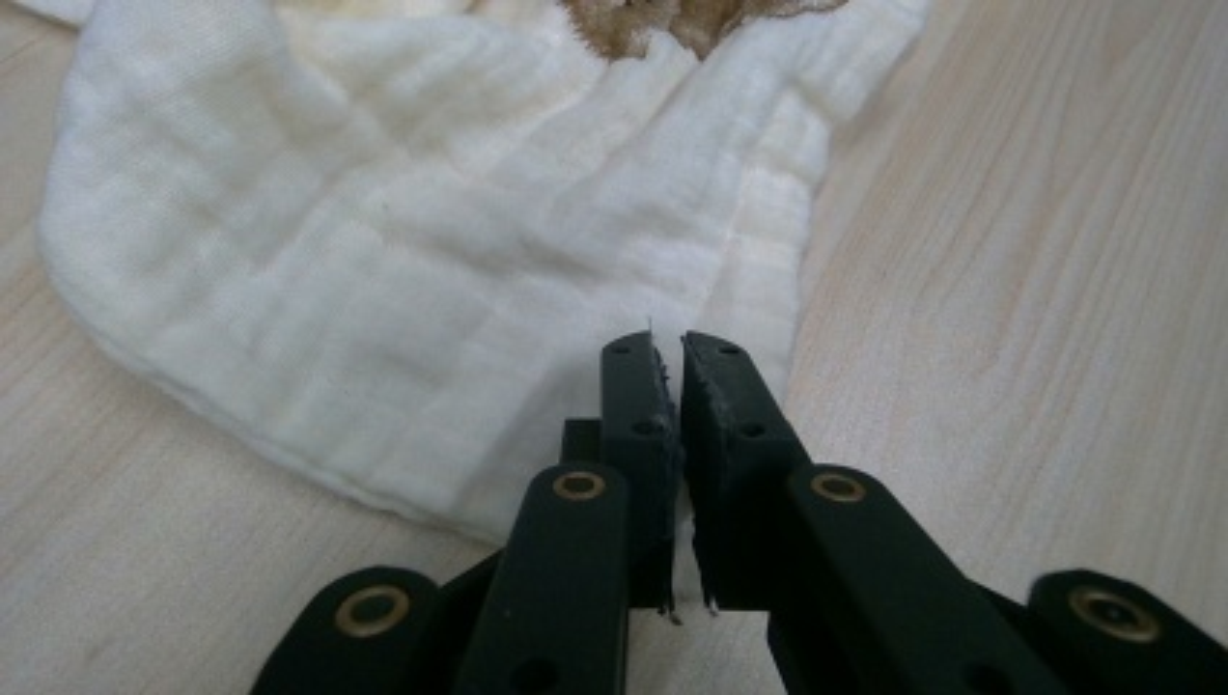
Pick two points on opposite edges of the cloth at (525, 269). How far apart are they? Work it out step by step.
Real size ≈ 12.8 cm
Edges: (47, 269), (797, 269)
Apparent size = 797 - 47 = 750 px
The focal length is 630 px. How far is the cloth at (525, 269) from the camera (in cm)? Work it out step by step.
Depth = focal length * real size / apparent size = 630 * 12.8 / 750 = 10.8 cm
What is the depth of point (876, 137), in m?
0.144
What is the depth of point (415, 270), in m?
0.116
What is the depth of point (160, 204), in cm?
9.2
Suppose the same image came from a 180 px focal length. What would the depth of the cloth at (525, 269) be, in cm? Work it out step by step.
Depth = focal length * real size / apparent size = 180 * 12.8 / 750 = 3.1 cm
